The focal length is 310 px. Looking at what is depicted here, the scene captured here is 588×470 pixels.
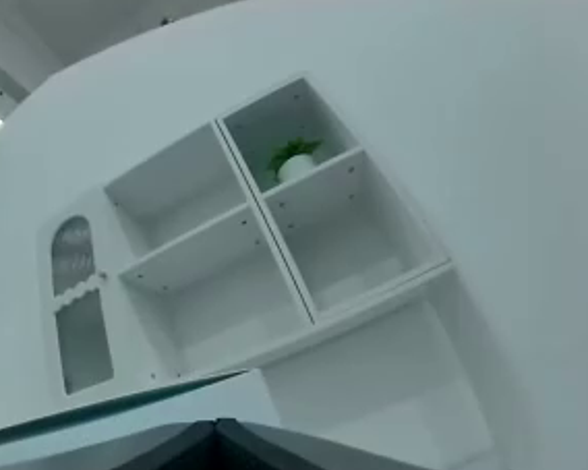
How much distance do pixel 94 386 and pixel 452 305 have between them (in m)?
0.897

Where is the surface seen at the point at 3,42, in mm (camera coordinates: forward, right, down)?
(2493, -3370, -2568)

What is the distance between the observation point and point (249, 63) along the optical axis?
1.244 m

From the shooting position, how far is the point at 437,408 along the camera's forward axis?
27.13 inches

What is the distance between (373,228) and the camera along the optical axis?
893 millimetres

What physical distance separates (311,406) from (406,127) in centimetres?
85.6

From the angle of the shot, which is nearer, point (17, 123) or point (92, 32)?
point (17, 123)

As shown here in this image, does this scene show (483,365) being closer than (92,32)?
Yes

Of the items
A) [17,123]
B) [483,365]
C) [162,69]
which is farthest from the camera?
[17,123]

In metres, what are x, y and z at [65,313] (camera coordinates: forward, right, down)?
(0.667, -0.604, 0.206)

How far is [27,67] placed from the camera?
289.3cm

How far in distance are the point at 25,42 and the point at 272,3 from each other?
4.023 meters

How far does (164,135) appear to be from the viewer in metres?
1.161

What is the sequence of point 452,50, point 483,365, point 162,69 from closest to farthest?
point 483,365 → point 452,50 → point 162,69

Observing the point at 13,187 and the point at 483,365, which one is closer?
the point at 483,365

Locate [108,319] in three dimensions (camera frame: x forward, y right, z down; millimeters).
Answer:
(636, -437, 202)

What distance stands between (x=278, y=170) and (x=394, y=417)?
0.685 meters

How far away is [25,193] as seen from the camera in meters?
1.263

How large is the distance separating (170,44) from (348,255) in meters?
1.473

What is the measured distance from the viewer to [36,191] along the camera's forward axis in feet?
4.082

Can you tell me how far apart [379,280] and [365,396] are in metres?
0.297

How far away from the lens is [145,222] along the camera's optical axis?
3.278ft

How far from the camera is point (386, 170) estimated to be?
2.251 ft
